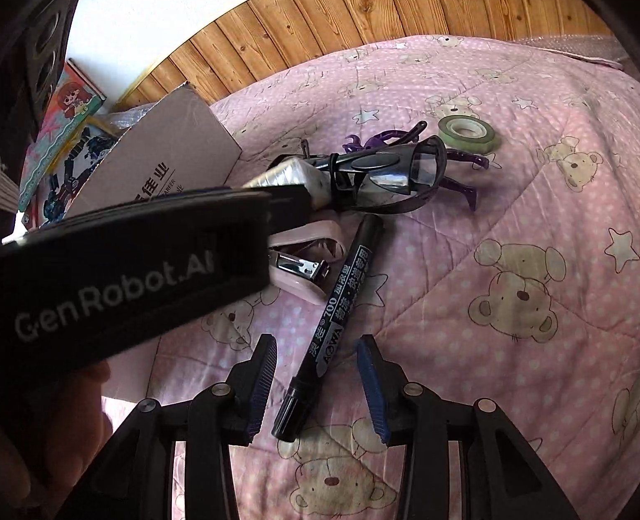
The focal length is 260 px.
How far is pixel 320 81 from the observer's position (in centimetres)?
33.5

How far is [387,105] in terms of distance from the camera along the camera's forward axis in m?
0.22

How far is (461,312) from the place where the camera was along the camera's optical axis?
0.359ft

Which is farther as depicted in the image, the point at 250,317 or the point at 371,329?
the point at 250,317

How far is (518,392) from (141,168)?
0.954 ft

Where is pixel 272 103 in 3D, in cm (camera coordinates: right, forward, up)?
(-7.5, 35.1, 25.3)

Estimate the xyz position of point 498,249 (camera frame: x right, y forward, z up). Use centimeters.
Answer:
(9.8, 11.5, 0.7)

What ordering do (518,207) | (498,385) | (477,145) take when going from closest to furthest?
(498,385) < (518,207) < (477,145)

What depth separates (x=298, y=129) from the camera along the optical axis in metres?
0.26

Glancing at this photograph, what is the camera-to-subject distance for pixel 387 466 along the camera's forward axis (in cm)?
8.5

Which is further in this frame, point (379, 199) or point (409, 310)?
point (379, 199)

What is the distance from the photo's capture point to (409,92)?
0.741 feet

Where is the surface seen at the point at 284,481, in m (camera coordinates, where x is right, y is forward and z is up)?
(-0.018, 0.095, -0.115)

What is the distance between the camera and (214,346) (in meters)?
0.16

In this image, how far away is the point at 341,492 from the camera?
0.275 feet

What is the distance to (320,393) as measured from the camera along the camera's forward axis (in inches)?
4.58

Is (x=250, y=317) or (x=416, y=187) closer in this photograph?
(x=416, y=187)

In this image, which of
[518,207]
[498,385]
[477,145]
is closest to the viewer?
[498,385]

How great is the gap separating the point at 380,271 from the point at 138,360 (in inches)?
7.89

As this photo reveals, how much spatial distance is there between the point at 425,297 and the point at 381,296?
2.4 cm

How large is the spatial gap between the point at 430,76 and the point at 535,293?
0.931 feet

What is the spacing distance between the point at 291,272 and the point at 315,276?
13mm

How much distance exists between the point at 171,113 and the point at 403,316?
25.9 centimetres
